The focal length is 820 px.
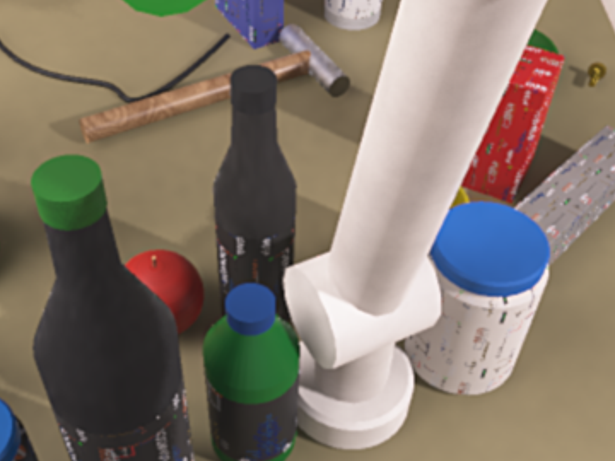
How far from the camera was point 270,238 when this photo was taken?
0.58 meters

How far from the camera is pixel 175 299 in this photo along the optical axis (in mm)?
617

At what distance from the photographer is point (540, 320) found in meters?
0.69

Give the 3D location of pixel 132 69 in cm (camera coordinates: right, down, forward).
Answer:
(-19.5, -18.0, 91.0)

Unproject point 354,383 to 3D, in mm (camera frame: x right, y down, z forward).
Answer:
(32, 105, 565)

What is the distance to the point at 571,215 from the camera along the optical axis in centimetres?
71.2

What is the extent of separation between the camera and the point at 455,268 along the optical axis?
0.55 metres

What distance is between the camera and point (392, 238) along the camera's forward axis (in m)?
0.43

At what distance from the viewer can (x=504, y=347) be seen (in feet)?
1.93

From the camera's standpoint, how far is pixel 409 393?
594 millimetres

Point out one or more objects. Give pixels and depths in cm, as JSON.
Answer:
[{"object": "bottle", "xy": [255, 193], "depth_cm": 55.7}, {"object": "hammer", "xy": [219, 89], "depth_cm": 85.6}, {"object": "jar", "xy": [480, 297], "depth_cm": 55.0}]
